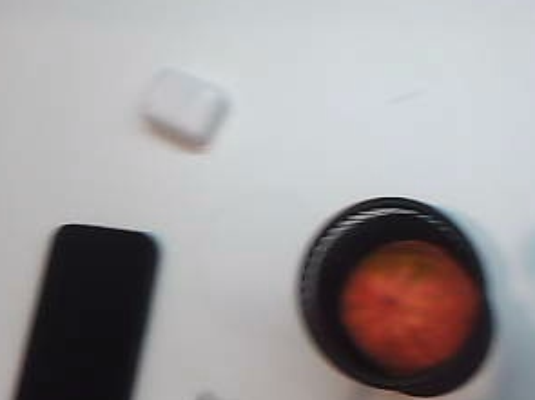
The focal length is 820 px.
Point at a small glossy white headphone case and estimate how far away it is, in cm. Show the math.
Position in the image: (185, 105)
Opposite edges: (145, 90), (220, 127)
Size in the image = sqrt((220 - 145)^2 + (127 - 90)^2) = 84 px
Actual size ≈ 5.9 cm
Depth = focal length * actual size / size in the image = 820 * 5.9 / 84 = 57.6 cm
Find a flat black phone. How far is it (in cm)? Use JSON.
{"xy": [82, 353], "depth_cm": 52.9}
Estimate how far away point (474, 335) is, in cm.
39.9
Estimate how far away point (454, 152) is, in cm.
50.5
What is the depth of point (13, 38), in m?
0.653
